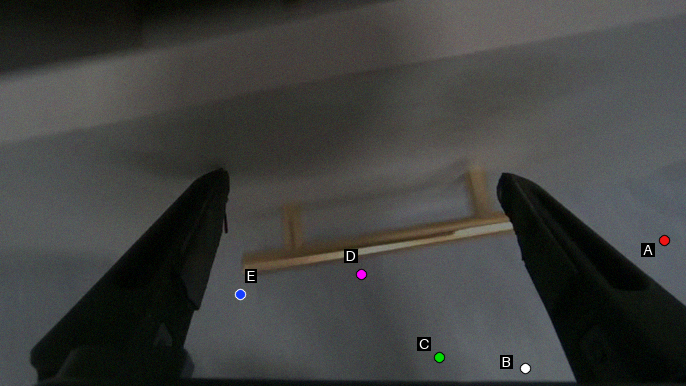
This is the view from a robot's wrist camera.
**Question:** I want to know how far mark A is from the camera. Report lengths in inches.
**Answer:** 22.6

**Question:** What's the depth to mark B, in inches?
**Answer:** 22.0

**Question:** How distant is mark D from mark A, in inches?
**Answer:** 19.4

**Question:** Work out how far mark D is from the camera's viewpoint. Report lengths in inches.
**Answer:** 24.7

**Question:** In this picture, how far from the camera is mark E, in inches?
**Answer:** 25.6

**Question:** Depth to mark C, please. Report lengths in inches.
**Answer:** 22.9

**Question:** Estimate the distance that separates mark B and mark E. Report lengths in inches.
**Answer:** 19.3

